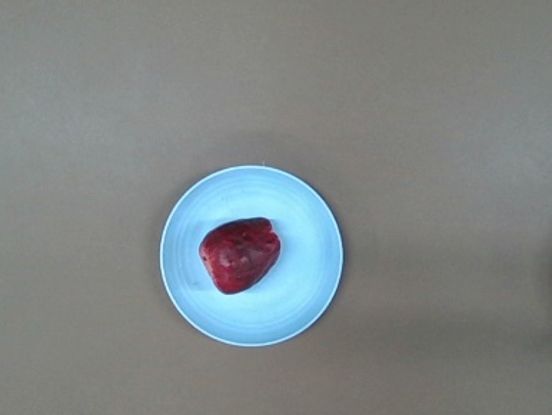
**would the blue plate be more than 6 in across
A. Yes
B. No**
A

